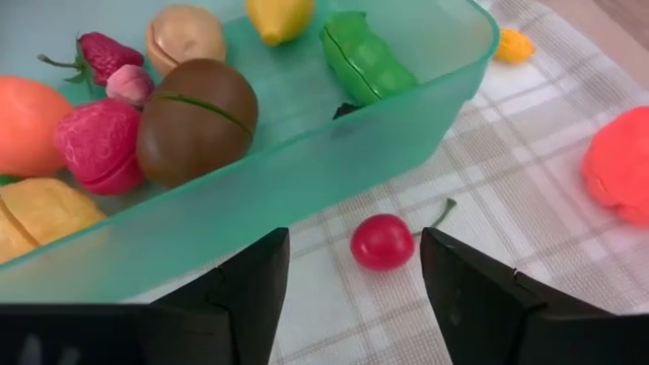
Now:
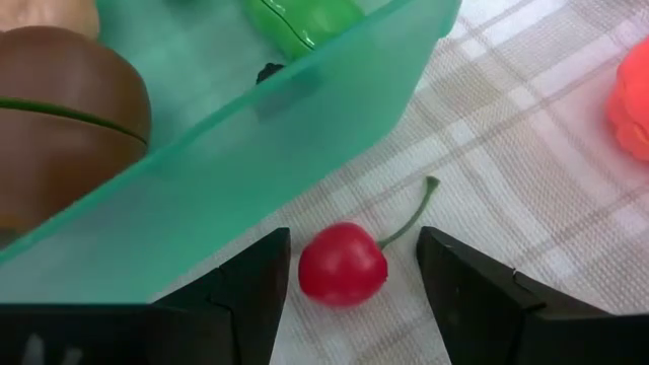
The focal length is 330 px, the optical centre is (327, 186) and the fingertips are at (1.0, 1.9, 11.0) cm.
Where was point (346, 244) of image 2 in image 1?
[387, 227]
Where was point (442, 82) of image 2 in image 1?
[466, 136]
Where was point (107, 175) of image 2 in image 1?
[229, 156]
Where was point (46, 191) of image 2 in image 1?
[189, 161]
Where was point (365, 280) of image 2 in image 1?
[398, 254]
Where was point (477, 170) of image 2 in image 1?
[485, 200]
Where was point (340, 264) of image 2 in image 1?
[382, 240]
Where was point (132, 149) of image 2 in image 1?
[246, 142]
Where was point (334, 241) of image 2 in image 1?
[379, 225]
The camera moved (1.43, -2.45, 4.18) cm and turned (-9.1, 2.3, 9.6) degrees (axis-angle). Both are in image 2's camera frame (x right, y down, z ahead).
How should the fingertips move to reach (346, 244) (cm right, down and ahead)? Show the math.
In image 1: (387, 227)
Lens distortion: small
With the camera's turn undone = (387, 227) rotated by (9.1, -2.3, -9.6) degrees = (375, 165)
Shift in y = 165 − 244 = -79 px
Pixels from centre = 165 − 186 = -21 px
Depth = (focal length × move down − pixels from centre × move ahead) ÷ shift = (330 × (-2.45) − (-21) × 4.18) ÷ (-79) = (-808.5 − (-87.78)) ÷ (-79) = -720.72 ÷ (-79) = 9.1 cm
Right of the camera = (x − centre x) × depth ÷ focal length = (346 − 327) × 9.1 ÷ 330 = 0.5 cm
Down from the camera = (y − centre y) × depth ÷ focal length = (244 − 186) × 9.1 ÷ 330 = 1.6 cm
From the fingertips = (right, down, depth) − fingertips = (0.5, 1.6, 9.1) − (1.0, 1.9, 11.0) = (-0.5, -0.3, -1.9) cm
Between the fingers? yes
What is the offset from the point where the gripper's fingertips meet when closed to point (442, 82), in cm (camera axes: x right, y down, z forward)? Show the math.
In image 1: (466, 136)
Lens distortion: small
With the camera's turn undone = (466, 136) rotated by (9.1, -2.3, -9.6) degrees = (441, 60)
Shift in y = 60 − 82 = -22 px
Pixels from centre = 60 − 186 = -126 px
Depth = (focal length × move down − pixels from centre × move ahead) ÷ shift = (330 × (-2.45) − (-126) × 4.18) ÷ (-22) = (-808.5 − (-526.68)) ÷ (-22) = -281.82 ÷ (-22) = 12.8 cm
Right of the camera = (x − centre x) × depth ÷ focal length = (442 − 327) × 12.8 ÷ 330 = 4.5 cm
Down from the camera = (y − centre y) × depth ÷ focal length = (82 − 186) × 12.8 ÷ 330 = -4.0 cm
From the fingertips = (right, down, depth) − fingertips = (4.5, -4.0, 12.8) − (1.0, 1.9, 11.0) = (3.5, -5.9, 1.8) cm
Between the fingers? no
